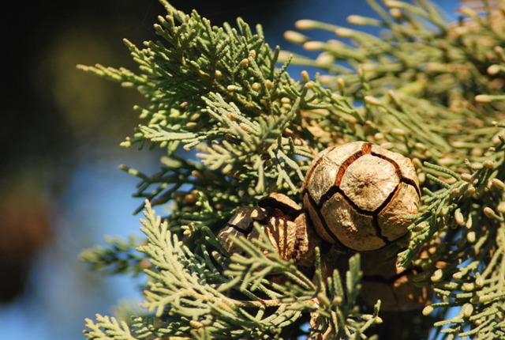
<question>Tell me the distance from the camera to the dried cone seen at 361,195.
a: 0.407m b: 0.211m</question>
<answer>b</answer>
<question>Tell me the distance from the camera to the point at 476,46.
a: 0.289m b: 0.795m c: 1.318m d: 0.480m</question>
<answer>a</answer>
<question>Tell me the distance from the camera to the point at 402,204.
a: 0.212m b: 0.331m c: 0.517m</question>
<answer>a</answer>
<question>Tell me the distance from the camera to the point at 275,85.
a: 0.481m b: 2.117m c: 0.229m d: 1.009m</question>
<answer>c</answer>
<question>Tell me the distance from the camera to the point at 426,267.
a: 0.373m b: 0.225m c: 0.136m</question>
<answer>b</answer>
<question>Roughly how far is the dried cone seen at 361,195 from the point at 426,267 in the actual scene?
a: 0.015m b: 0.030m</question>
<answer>b</answer>
